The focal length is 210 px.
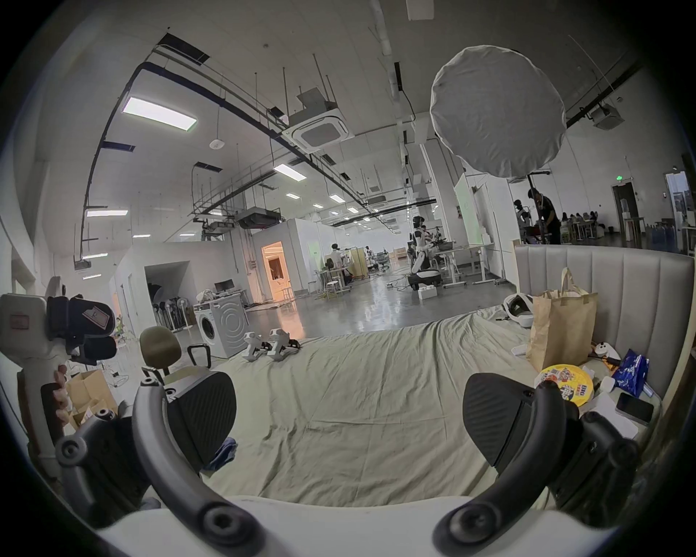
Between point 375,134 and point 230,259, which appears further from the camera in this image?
point 230,259

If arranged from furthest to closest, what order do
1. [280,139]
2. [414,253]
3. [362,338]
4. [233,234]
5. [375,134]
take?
[233,234] → [375,134] → [414,253] → [280,139] → [362,338]

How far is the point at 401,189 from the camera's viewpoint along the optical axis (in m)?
7.657

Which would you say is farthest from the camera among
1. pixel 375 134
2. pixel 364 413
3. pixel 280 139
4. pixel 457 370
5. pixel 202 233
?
pixel 202 233

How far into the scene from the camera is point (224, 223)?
7.137m

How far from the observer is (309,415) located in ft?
1.951

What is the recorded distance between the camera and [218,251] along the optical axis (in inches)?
288.06

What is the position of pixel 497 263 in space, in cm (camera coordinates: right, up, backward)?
(283.2, 30.1, -323.8)

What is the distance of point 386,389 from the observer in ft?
2.174

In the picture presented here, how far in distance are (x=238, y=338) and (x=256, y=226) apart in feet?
19.300

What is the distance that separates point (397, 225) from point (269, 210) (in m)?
5.279

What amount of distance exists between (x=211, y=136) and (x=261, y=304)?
6081 mm

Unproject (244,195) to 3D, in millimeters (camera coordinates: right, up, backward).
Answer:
(-4387, 3543, -7585)

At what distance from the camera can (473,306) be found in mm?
2503

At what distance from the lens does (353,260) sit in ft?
25.383

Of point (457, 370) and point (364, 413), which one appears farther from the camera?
point (457, 370)

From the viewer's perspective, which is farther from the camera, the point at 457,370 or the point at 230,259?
the point at 230,259

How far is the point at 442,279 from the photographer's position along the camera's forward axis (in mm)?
4181

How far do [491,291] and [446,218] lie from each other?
338.8 cm

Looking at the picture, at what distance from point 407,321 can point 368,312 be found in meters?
1.050

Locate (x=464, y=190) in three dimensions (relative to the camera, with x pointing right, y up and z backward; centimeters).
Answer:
(246.8, 186.9, -366.2)

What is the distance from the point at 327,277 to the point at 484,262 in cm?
489.9

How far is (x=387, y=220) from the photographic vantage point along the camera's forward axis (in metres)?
7.663
